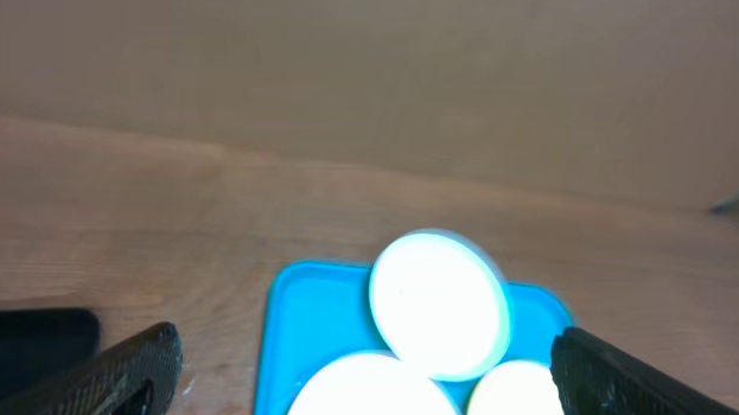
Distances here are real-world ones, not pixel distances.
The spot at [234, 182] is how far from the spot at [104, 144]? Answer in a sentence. I get 17.8 cm.
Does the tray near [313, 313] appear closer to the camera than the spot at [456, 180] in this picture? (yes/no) yes
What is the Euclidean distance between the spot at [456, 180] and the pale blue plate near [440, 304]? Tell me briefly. Straight line: 25.8 cm.
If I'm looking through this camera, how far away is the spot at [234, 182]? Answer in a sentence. That's 53.9 cm.
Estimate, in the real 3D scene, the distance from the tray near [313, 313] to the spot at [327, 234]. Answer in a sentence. That's roughly 11.9 cm.
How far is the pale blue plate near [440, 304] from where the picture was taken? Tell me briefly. About 49.8 cm.
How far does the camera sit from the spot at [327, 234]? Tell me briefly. Estimated at 52.8 cm.
